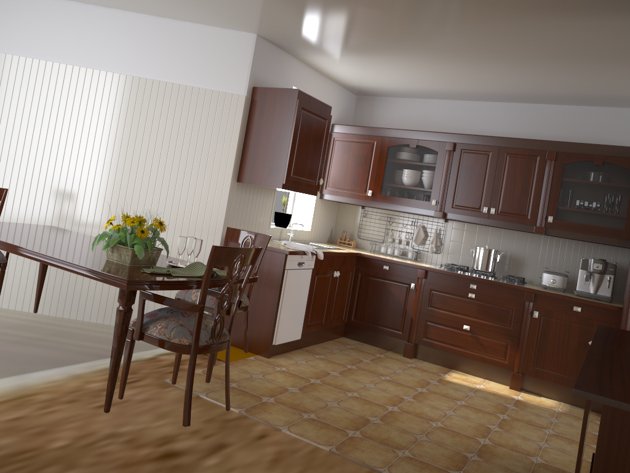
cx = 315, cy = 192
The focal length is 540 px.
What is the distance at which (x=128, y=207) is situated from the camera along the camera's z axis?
4259mm

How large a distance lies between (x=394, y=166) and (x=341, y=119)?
92cm

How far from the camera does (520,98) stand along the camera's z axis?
4946mm

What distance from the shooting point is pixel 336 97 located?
5.58 m

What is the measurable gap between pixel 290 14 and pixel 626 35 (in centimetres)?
209

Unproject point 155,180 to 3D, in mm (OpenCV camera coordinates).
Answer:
(-1254, -96, 4272)

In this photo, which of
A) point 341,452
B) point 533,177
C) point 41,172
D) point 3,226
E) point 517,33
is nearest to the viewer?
point 341,452

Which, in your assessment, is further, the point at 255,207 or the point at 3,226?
the point at 255,207

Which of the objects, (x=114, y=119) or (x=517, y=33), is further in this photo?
(x=114, y=119)

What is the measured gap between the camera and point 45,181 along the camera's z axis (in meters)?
4.24

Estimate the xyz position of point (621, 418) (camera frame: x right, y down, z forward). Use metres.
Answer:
(1.23, 0.90, 2.18)

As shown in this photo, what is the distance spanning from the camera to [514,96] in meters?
4.90

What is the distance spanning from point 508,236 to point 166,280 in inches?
144

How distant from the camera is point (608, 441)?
2192 mm

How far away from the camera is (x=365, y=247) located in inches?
225

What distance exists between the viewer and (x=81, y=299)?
423 centimetres

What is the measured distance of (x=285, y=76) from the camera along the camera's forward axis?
4.75 metres

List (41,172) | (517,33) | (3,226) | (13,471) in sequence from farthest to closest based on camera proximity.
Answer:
(41,172) → (517,33) → (3,226) → (13,471)

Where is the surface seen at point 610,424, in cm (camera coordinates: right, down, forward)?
(119, 93, 219)

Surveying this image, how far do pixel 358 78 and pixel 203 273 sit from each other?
10.5 ft

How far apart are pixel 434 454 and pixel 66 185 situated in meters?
3.25

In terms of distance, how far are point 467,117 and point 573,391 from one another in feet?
13.7

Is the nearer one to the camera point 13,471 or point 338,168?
point 13,471
